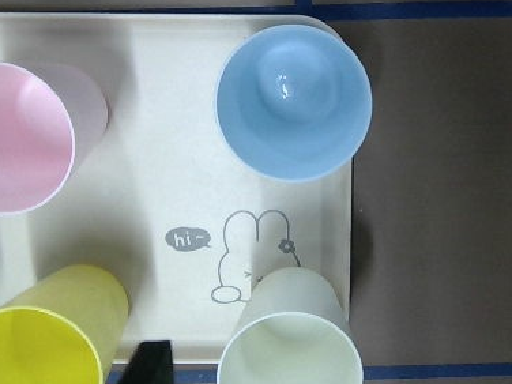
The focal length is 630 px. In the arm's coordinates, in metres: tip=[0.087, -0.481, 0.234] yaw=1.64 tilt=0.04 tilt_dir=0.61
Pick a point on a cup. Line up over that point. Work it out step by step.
Cup: at (33, 364)
Spot straight below the gripper: (336, 160)
Gap right in the picture ~ -0.181 m
Gap up in the picture ~ -0.109 m
Picture right, in the arm's axes = (cos(yaw), sin(yaw)) = (cos(1.64), sin(1.64)) = (-0.069, 0.998)
Picture up, in the arm's axes = (-sin(yaw), cos(yaw)) = (-0.998, -0.069)
Move = gap right * picture right + gap up * picture up = -0.181 * (-0.069, 0.998) + (-0.109) * (-0.998, -0.069) = (0.121, -0.173) m
New position = tip + move = (0.087, -0.481) + (0.121, -0.173) = (0.208, -0.654) m
Length of the move = sqrt(0.121**2 + (-0.173)**2) = 0.211 m
Lined up already (within 0.02 m)? 0.211 >= 0.02, so no
